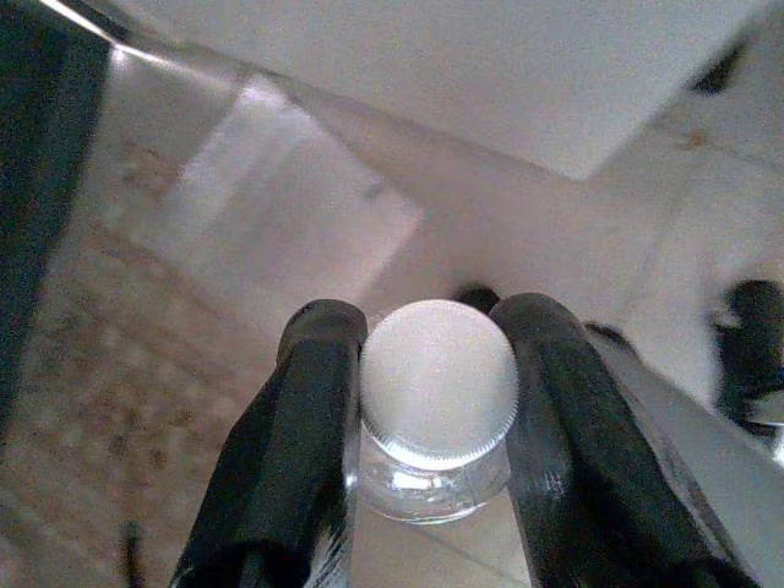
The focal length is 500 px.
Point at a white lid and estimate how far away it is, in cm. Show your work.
Position in the image: (436, 361)
Edge pixels: (439, 300), (439, 469)
Apparent span = 469 − 300 = 169 px
Real span ≈ 2.9 cm
Distance from the camera = focal length × real span / apparent span = 500 × 2.9 / 169 = 8.6 cm
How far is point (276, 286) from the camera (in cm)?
67.4
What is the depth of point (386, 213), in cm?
63.8
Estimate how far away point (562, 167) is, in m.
0.556
